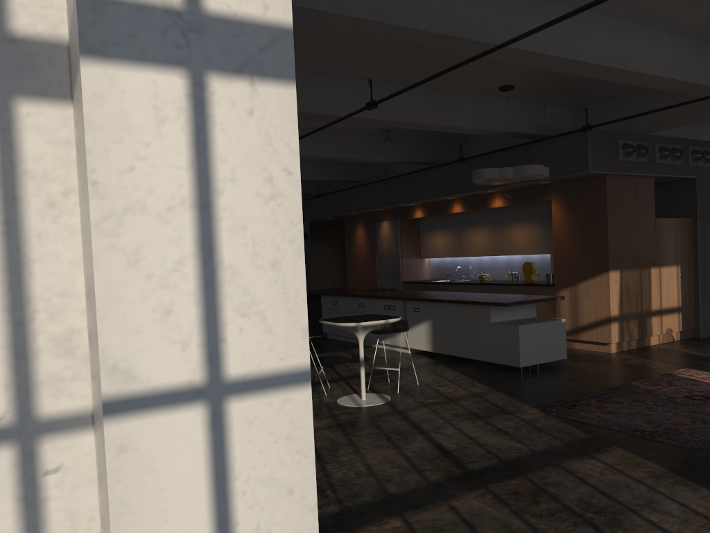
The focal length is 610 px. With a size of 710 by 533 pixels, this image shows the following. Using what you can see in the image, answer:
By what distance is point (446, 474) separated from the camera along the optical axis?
4.58 m

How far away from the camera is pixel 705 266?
10471mm

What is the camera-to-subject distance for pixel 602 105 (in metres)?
9.83

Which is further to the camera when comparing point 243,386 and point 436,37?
point 436,37

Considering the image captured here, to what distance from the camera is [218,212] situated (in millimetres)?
1181

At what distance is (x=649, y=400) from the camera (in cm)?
639

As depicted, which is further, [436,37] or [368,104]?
[368,104]

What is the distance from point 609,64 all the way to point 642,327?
488 centimetres

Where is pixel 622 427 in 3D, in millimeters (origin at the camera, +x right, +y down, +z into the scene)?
(2182, 1327, 5537)

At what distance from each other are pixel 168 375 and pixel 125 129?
450mm

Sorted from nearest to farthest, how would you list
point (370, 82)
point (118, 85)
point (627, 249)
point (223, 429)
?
point (118, 85) < point (223, 429) < point (370, 82) < point (627, 249)

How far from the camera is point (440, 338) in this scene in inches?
371

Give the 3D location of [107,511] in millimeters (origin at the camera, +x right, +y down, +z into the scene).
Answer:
(-488, 414, 1096)

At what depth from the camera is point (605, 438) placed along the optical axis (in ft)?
17.2

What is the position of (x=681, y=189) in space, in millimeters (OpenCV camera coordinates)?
(5161, -1549, 10564)

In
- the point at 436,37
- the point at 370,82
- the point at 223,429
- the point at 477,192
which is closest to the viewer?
the point at 223,429

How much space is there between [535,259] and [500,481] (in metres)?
7.66

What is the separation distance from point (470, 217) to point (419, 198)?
3.82 ft

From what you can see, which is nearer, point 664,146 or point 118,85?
point 118,85

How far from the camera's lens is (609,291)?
928 cm

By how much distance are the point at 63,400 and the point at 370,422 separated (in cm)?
513

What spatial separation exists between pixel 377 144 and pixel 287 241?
419 inches

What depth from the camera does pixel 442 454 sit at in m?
5.05
